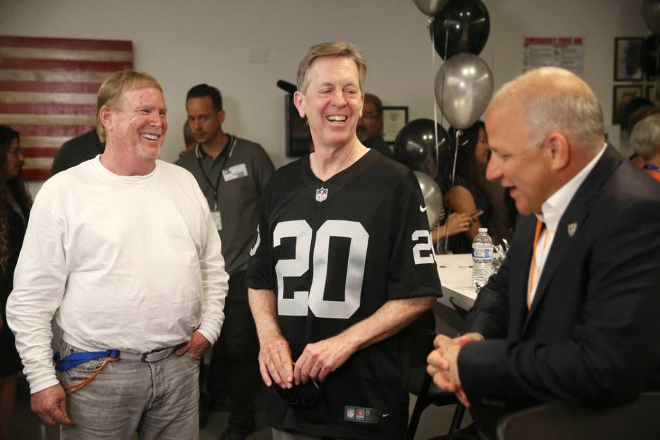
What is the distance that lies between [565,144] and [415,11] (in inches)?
176

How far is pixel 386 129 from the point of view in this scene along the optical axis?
5293 millimetres

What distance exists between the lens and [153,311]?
6.09 feet

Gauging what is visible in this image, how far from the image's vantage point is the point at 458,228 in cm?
382

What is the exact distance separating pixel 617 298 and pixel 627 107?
504cm

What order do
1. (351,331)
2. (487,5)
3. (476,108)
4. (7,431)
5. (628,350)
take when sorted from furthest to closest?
(487,5) > (476,108) > (7,431) > (351,331) > (628,350)

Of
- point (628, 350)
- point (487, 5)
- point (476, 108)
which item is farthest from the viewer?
point (487, 5)

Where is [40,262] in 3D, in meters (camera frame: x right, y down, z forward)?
(-0.83, 0.12, 1.81)

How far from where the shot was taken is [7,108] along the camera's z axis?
182 inches

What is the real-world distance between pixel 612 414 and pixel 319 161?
1.00 meters

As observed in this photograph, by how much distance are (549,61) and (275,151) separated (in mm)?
2591

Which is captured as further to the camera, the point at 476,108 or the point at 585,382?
the point at 476,108

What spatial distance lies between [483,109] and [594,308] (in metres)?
2.82

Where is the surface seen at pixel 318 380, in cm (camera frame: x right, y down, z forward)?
(-3, 42, 166)

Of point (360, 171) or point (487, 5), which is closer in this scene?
point (360, 171)

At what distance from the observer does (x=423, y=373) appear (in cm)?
266

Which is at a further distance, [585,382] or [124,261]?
[124,261]

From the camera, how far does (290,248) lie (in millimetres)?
1742

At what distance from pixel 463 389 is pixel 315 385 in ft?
1.83

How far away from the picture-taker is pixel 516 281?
1320 millimetres

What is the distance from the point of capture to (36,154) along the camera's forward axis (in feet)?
15.3

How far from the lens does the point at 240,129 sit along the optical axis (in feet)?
16.5

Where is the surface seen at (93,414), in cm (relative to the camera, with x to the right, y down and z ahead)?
(-69, 57, 183)
